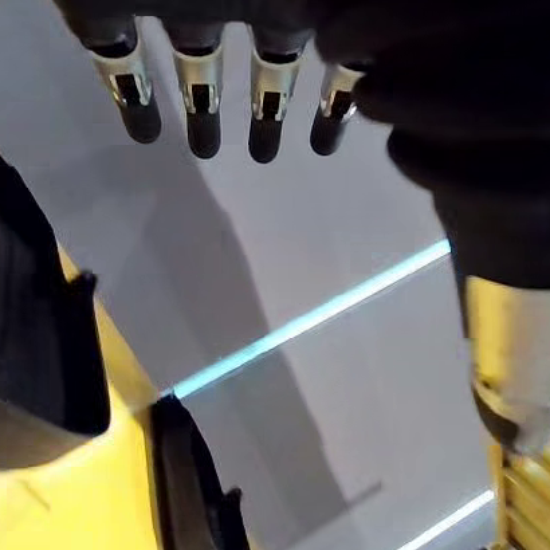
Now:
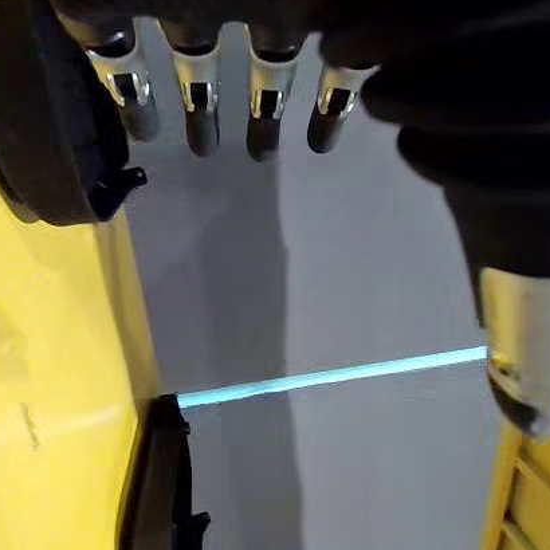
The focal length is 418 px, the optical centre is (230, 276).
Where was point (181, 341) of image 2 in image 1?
[160, 335]
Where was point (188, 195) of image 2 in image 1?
[116, 194]
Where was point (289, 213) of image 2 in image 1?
[221, 180]
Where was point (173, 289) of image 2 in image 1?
[135, 289]
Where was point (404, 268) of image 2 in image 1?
[344, 197]
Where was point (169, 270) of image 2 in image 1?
[124, 272]
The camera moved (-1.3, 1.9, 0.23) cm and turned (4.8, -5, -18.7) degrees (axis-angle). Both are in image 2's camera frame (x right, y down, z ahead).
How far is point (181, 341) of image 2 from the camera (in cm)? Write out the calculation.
Match in image 1: (160, 335)
Lens distortion: small
With the camera's turn undone = (160, 335) rotated by (-4.8, 5, 18.7) degrees = (175, 350)
Shift in y = 350 - 341 = 9 px, too small to triangulate
Estimated depth: about 85.9 cm
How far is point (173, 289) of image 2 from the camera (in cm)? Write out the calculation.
Match in image 1: (135, 289)
Lens distortion: small
With the camera's turn undone = (135, 289) rotated by (-4.8, 5, 18.7) degrees = (167, 298)
Shift in y = 298 - 289 = 9 px, too small to triangulate
Estimated depth: about 81.2 cm
